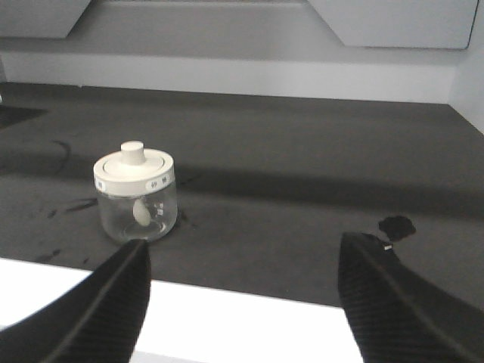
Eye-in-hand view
left or right to line up w/ the off-white lid at (x=137, y=170)? Tell me briefly.
left
Estimate how much forward motion is left before the fingertips draw even with the off-white lid at (x=137, y=170). Roughly is fine. Tell me briefly.
Close to 10 inches.
Give me the side offset to the jar at (x=134, y=184), measured from the fingertips. Roughly is fine. Tell me briefly.
Approximately 4 inches left.
How far in front of the tool tip does the jar at (x=134, y=184) sit along the gripper's pointing direction, ignoring sideways offset? Roughly is fine. Tell me briefly.
9 inches from the fingertips.
